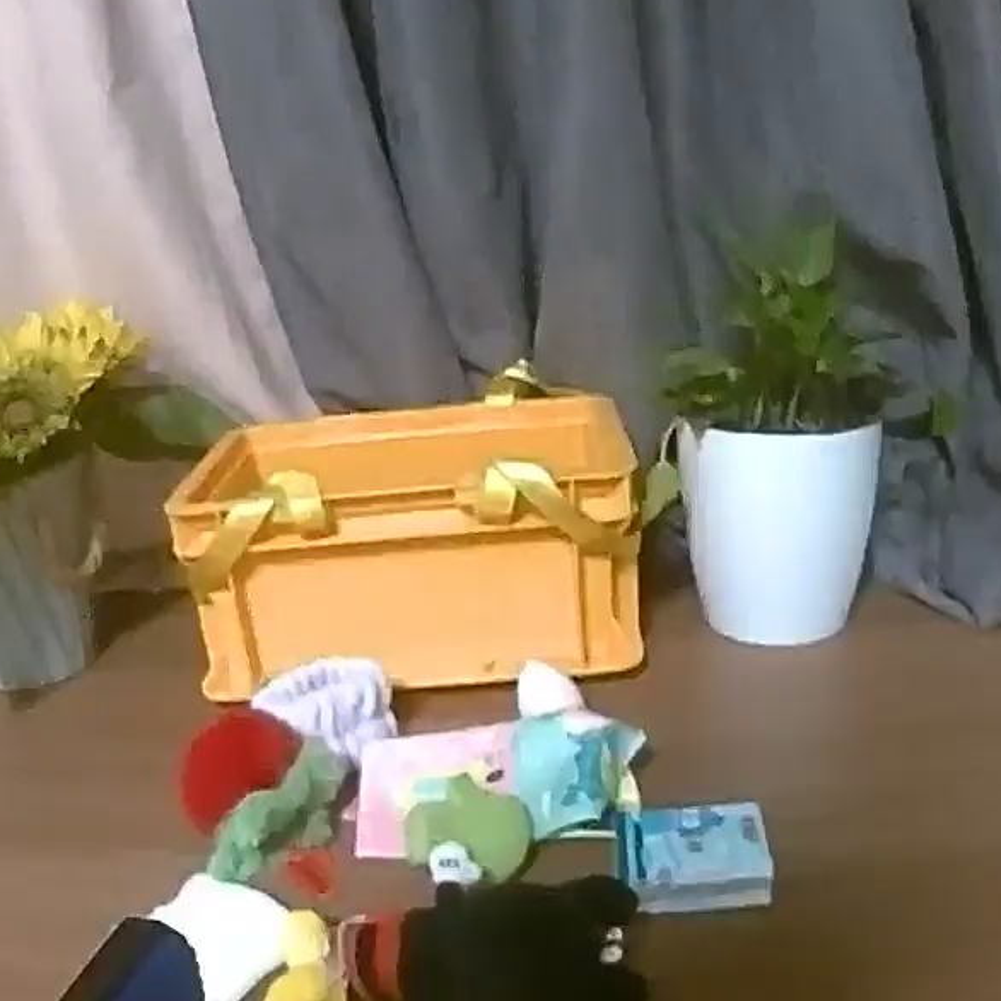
Determine the bigger item in real life: the white plant pot at pixel x=776, y=504 or the orange basket at pixel x=434, y=544. Answer: The orange basket.
In camera-relative terms, what left/right, up/down and forward/back movement carries the orange basket at pixel x=434, y=544 to the position of the white plant pot at pixel x=776, y=504? Answer: Right: 8.3 inches, up: 1.1 inches and forward: 1.1 inches.
